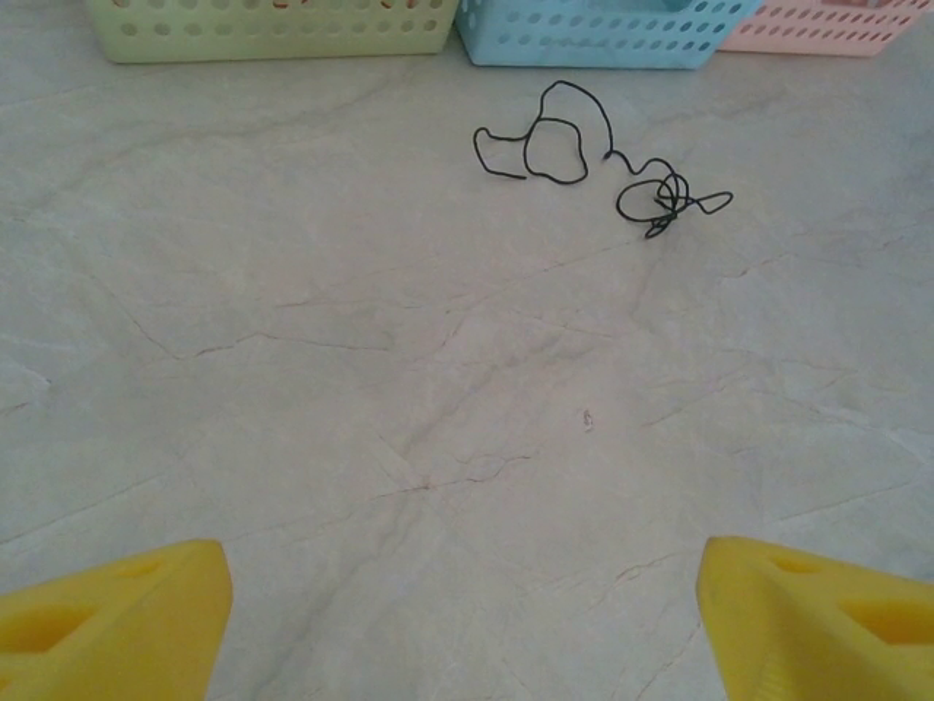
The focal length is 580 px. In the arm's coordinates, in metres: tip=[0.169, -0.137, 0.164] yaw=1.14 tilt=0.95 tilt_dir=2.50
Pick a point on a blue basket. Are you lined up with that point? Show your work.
Blue basket: at (504, 32)
Where the gripper would land if lowered vertically: (354, 609)
Offset right in the image ≈ 0.061 m
Offset up in the image ≈ 0.316 m
Image right, in the arm's axes = (cos(yaw), sin(yaw)) = (cos(1.14), sin(1.14)) = (0.418, 0.909)
Image up, in the arm's axes = (-sin(yaw), cos(yaw)) = (-0.909, 0.418)
Move = offset right * image right + offset up * image up = 0.061 * (0.418, 0.909) + 0.316 * (-0.909, 0.418) = (-0.262, 0.188) m
Goal = tip + move = (0.169, -0.137) + (-0.262, 0.188) = (-0.093, 0.051) m
Distance to move = sqrt((-0.262)^2 + 0.188^2) = 0.322 m
Lined up (within 0.02 m)? 0.322 >= 0.02, so no
